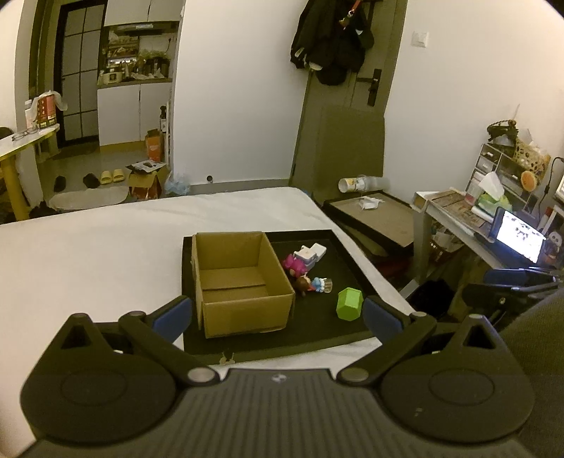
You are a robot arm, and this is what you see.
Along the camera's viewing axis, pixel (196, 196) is 87.5 centimeters out.
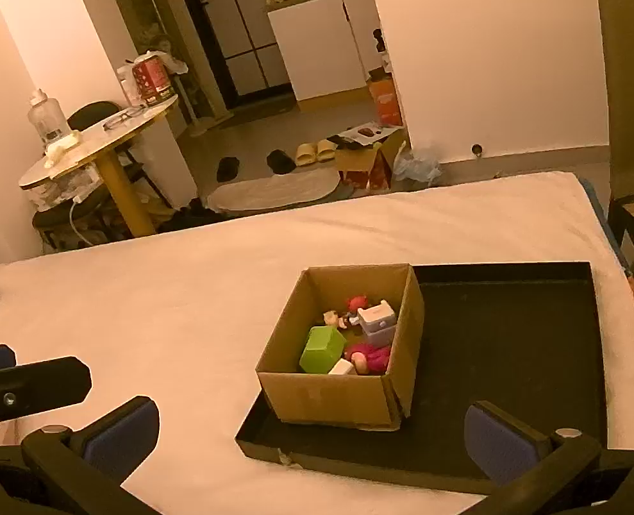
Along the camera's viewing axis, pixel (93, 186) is 178.7 centimeters out.
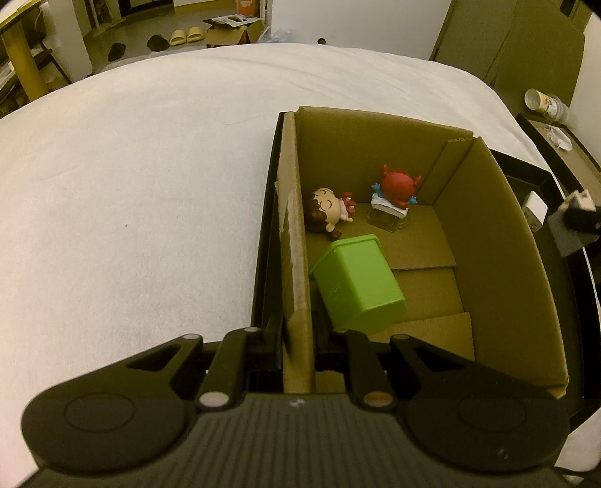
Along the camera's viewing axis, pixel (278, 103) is 32.5 centimeters out.
